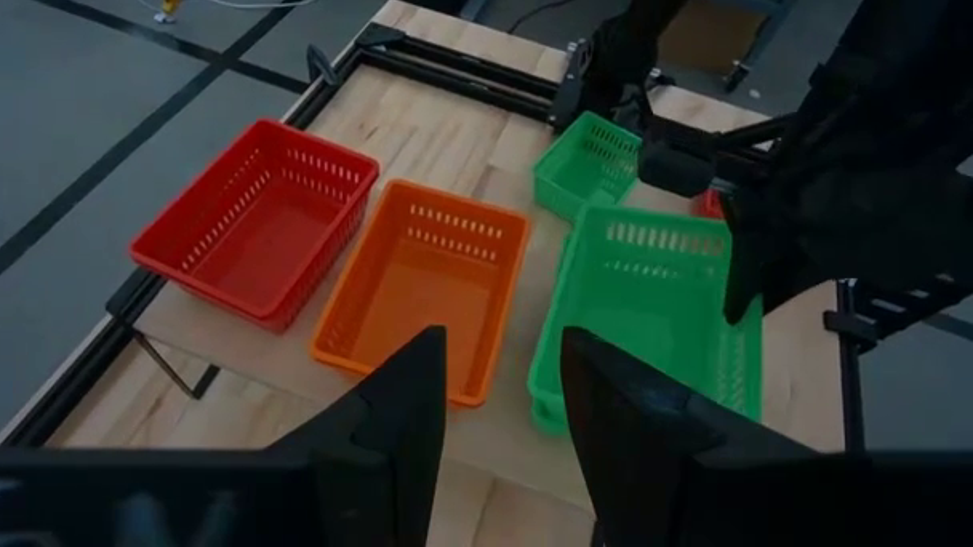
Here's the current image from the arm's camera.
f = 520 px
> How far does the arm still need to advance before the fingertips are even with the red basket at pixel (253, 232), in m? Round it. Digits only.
0.30
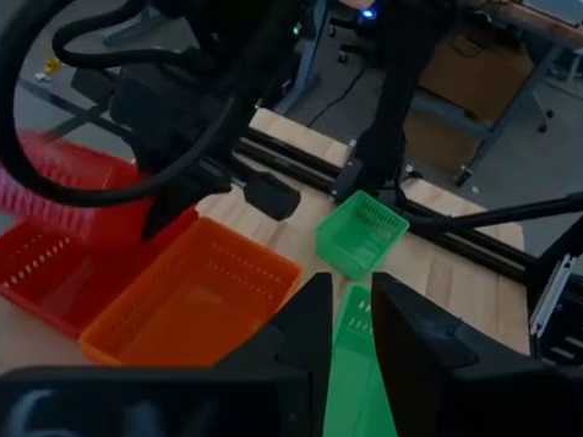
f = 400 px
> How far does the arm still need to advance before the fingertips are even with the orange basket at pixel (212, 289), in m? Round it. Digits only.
0.25
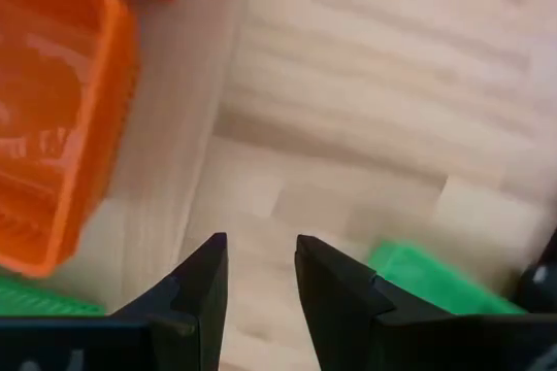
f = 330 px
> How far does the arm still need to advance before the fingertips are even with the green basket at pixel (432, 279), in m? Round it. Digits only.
0.18
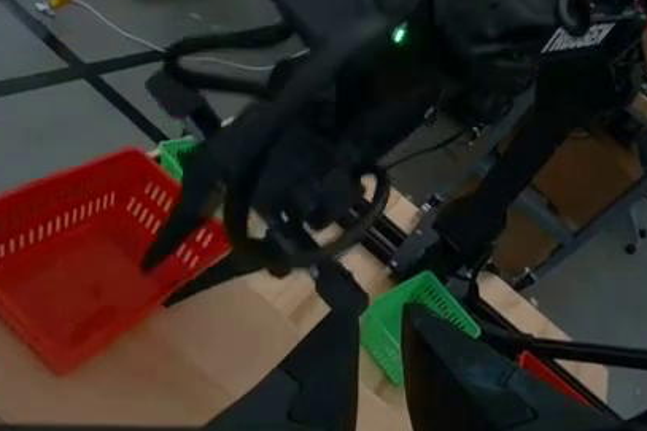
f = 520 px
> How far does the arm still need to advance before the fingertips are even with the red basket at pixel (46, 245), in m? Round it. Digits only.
0.24
